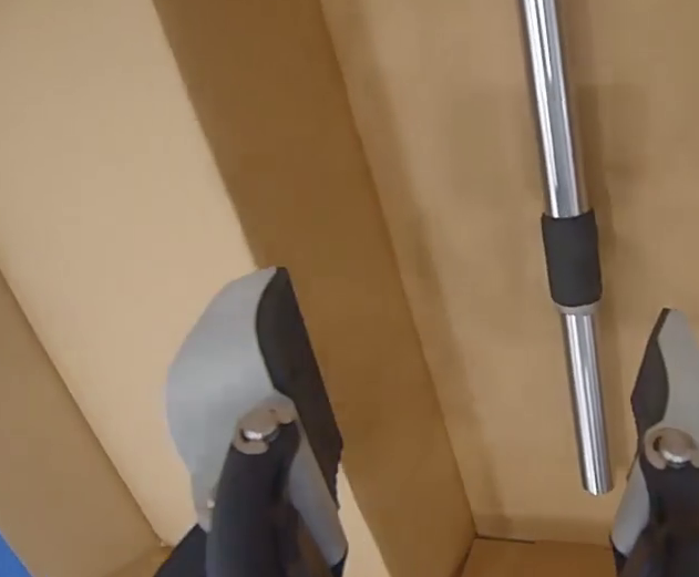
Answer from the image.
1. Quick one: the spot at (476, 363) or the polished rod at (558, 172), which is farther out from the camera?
I'd go with the spot at (476, 363).
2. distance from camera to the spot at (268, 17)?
About 0.183 meters.
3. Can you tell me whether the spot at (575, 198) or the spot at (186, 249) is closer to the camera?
Looks like the spot at (575, 198).
